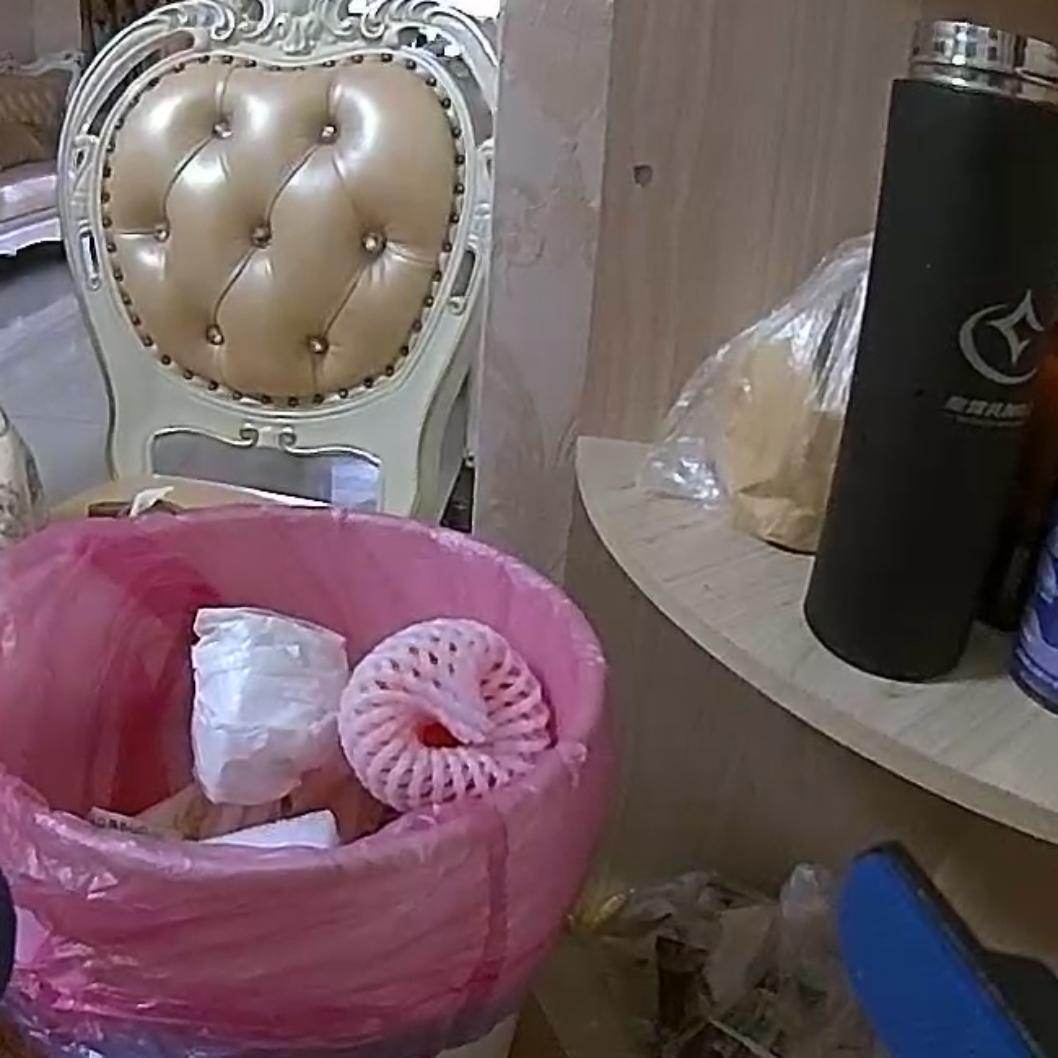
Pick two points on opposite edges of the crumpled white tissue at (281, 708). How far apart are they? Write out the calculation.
Real size ≈ 5.8 cm
Edge pixels: (192, 708), (337, 708)
Apparent size = 337 - 192 = 145 px
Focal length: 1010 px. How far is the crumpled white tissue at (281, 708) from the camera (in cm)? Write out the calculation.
Distance from the camera = focal length * real size / apparent size = 1010 * 5.8 / 145 = 40.4 cm
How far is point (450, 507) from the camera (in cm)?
115.3
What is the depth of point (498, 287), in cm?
50.0
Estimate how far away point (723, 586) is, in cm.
37.6
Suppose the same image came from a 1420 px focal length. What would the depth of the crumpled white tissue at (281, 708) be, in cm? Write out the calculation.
Distance from the camera = focal length * real size / apparent size = 1420 * 5.8 / 145 = 56.8 cm
